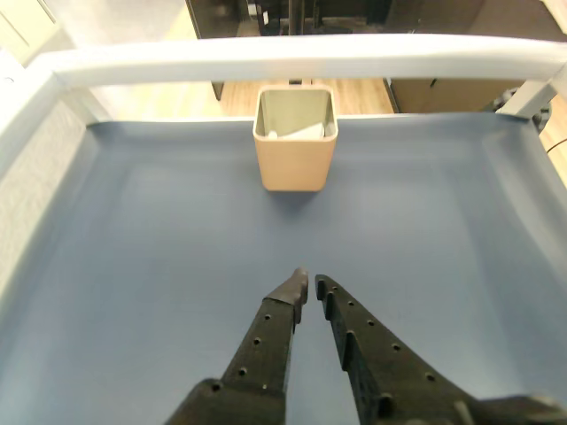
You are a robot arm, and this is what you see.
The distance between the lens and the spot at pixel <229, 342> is 41 centimetres.
